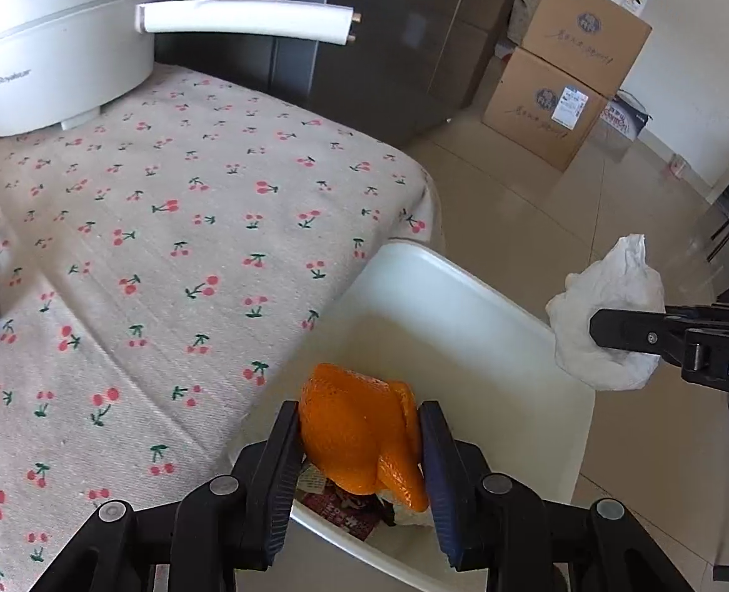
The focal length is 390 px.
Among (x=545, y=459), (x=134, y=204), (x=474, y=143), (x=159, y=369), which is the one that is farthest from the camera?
(x=474, y=143)

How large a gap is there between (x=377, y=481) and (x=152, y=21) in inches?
15.61

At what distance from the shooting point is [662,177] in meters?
1.727

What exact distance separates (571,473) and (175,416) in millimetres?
251

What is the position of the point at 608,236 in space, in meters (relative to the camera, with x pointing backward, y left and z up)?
(-0.983, -0.735, 0.188)

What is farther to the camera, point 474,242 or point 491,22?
point 491,22

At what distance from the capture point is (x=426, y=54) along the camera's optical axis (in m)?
0.638

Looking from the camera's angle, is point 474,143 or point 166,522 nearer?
point 166,522

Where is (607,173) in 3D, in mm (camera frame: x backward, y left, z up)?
(-1341, -1034, 536)

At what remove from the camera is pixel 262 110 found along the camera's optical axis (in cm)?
31.3

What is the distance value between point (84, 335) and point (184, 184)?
0.126m

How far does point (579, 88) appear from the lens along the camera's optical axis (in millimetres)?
930

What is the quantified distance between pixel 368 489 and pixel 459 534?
1.52 inches

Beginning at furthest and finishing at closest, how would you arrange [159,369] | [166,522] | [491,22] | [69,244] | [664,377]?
[491,22] > [664,377] > [69,244] > [159,369] > [166,522]

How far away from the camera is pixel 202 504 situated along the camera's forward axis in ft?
0.217

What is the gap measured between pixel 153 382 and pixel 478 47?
1121 mm

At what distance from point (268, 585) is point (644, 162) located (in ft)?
8.361

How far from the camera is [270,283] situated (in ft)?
0.632

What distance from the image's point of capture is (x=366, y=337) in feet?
1.305

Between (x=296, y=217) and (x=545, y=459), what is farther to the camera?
(x=545, y=459)

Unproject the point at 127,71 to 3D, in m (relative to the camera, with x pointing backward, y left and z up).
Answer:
(-0.275, 0.230, 0.223)

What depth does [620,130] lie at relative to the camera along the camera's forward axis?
1887 mm

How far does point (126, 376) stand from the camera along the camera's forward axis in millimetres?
143
